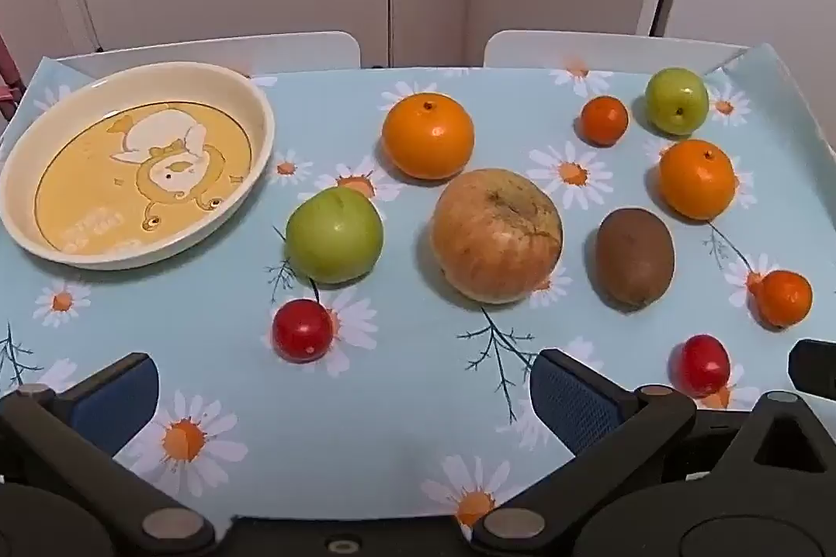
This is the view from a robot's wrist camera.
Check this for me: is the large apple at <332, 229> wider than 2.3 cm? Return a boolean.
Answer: true
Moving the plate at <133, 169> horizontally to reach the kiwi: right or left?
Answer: right
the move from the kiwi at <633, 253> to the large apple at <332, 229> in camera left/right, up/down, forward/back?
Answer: left: 16.9 cm, then up: 1.4 cm, then forward: 0.7 cm
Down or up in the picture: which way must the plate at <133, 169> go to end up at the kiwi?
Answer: down
